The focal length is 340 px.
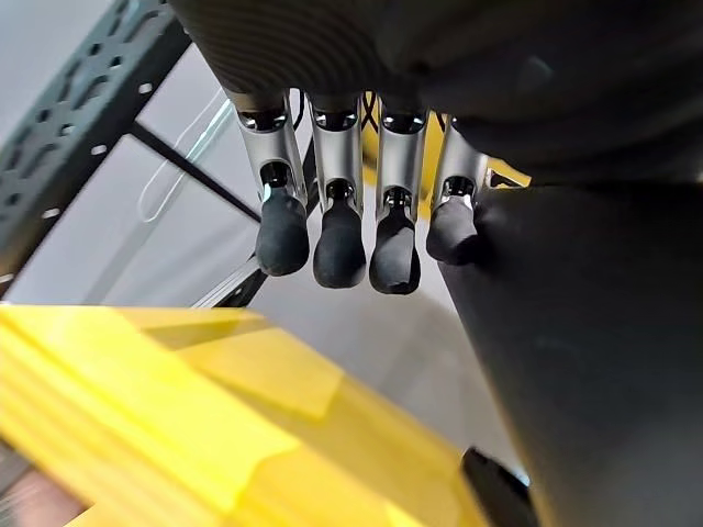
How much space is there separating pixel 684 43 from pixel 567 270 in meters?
0.044

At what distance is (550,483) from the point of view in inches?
2.55

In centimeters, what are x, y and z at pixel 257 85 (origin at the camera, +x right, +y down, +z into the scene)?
(-2.5, -4.8, 8.4)

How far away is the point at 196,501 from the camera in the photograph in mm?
164

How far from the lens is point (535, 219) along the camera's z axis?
9.1 centimetres

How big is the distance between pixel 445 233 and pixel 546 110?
5.3 cm

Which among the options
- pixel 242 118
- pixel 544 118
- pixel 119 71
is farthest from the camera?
pixel 119 71

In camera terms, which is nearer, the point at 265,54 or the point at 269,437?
the point at 265,54

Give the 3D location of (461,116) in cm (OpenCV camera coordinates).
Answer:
(2.2, -3.6, 7.4)

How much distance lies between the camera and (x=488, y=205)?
11.8 centimetres

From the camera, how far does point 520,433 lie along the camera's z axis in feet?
0.247

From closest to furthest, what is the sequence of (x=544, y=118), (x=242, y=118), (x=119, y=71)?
(x=544, y=118) < (x=242, y=118) < (x=119, y=71)

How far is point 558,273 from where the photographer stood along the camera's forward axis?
8.0 cm

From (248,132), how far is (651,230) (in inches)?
4.17

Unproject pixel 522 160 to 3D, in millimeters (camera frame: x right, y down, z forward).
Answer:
(37, -28, 78)

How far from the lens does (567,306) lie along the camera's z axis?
76mm

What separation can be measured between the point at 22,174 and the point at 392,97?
0.335 meters

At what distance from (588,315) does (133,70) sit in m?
0.344

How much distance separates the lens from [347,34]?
6.6cm

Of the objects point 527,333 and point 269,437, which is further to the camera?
point 269,437

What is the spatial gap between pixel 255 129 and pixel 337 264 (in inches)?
1.91

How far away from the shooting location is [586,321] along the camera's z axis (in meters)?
0.070

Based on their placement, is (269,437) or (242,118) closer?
(242,118)
